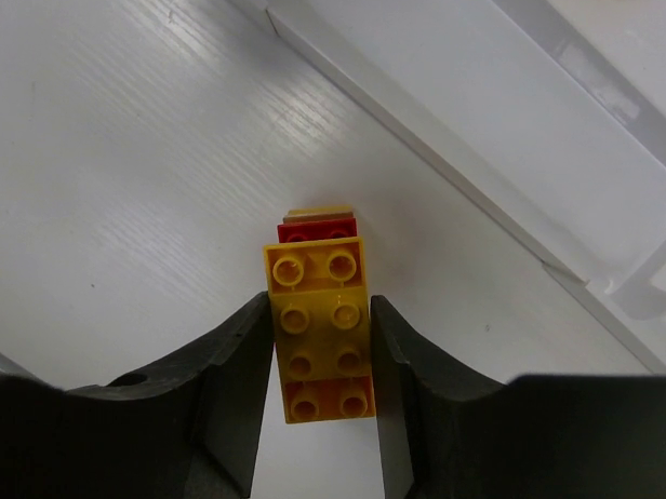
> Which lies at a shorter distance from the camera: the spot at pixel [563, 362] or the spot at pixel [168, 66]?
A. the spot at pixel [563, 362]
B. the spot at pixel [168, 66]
B.
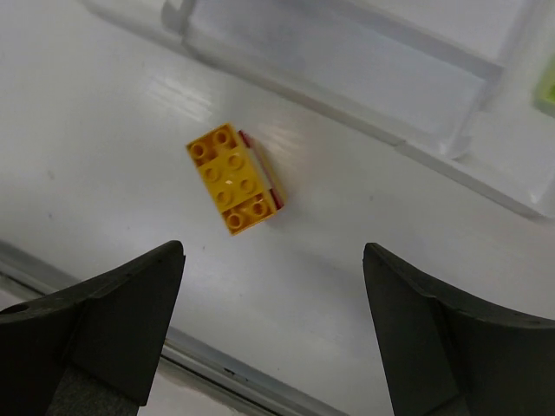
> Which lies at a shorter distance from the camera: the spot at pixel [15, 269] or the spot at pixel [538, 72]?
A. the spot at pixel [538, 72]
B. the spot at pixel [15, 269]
A.
